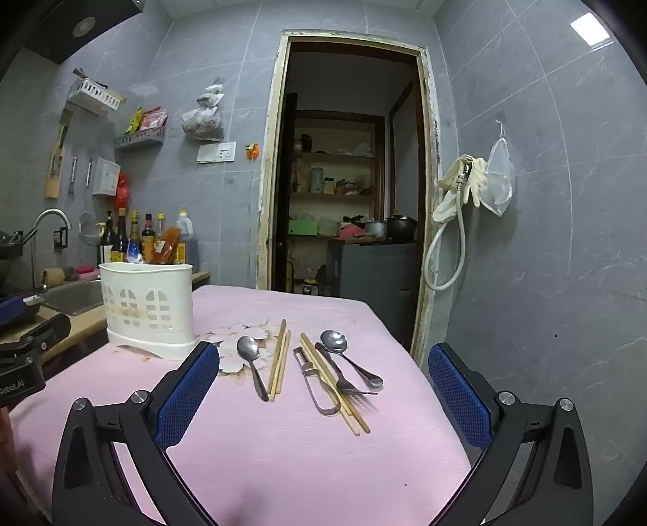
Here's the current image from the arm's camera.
Point <399, 354> is how far from point <152, 437> in cm? Digits only.
35.7
What's the depth of point <290, 423> in this frame in cm? Digits only.
20.3
Which is farther away in this picture, point <220, 79> or point <399, 354>?
point <220, 79>
Depth comparison between point <134, 385> and point <517, 285>: which is farther?
point <517, 285>
How much distance lies between point <290, 423> and point <134, 385>, point to point in cm? Digits only.
19.4
Is the distance from the camera to point <483, 332> greater than the distance to point <152, 437>? Write 1 for yes and 0 for no.
1
